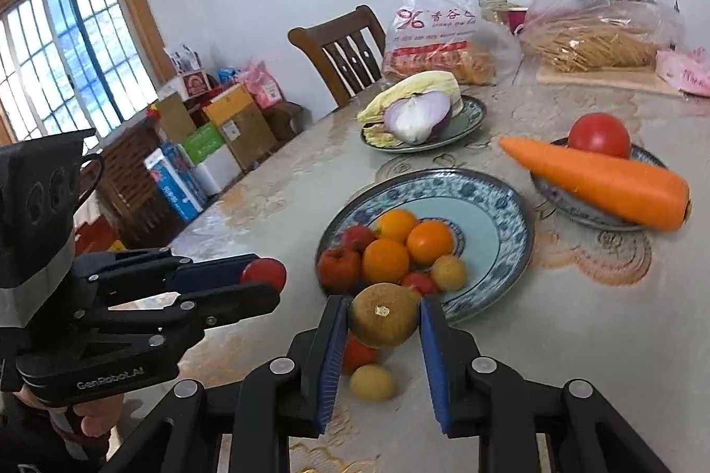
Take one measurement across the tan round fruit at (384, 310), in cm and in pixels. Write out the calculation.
Real size ≈ 2.4 cm
Endpoints: (383, 348), (386, 283)
Size in pixels = √((386 − 383)² + (348 − 283)²) = 65 px
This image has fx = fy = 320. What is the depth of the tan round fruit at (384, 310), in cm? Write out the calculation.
Depth = focal length × real size / size in pixels = 320 × 2.4 / 65 = 11.8 cm
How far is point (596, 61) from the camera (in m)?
0.437
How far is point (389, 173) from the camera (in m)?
0.374
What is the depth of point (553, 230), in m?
0.238
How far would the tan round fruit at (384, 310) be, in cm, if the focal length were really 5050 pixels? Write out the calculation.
Depth = focal length × real size / size in pixels = 5050 × 2.4 / 65 = 186.5 cm
